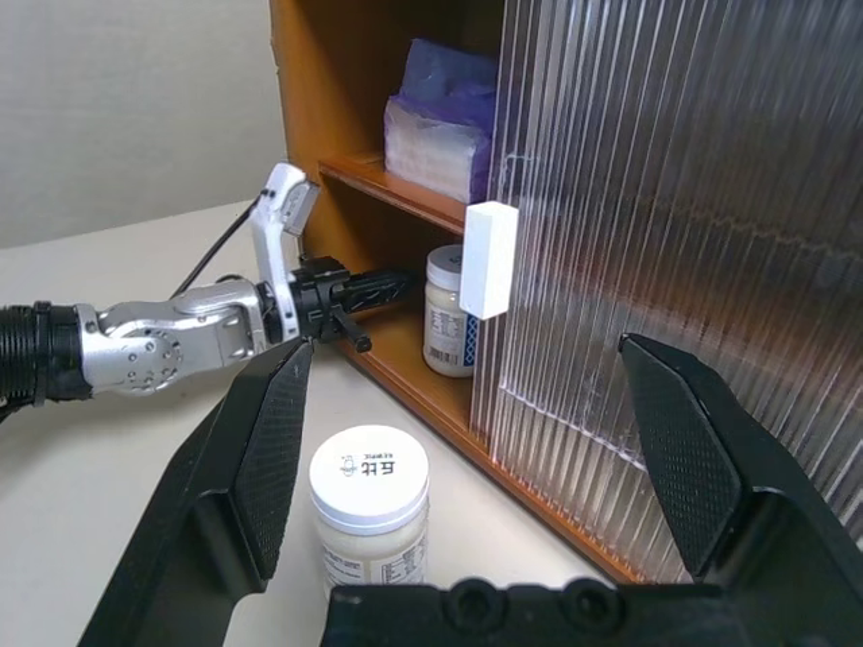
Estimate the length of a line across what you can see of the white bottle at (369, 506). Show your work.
Physical size ≈ 4.2 cm
Edges: (316, 513), (426, 500)
Apparent size = √((426 - 316)² + (513 - 500)²) = 111 px
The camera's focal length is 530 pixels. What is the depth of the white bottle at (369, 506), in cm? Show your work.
Distance = focal length · physical size / apparent size = 530 · 4.2 / 111 = 20.1 cm
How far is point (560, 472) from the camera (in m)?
0.262
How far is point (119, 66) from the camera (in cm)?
81.2
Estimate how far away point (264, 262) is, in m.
0.341
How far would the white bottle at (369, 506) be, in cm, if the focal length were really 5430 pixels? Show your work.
Distance = focal length · physical size / apparent size = 5430 · 4.2 / 111 = 205.5 cm
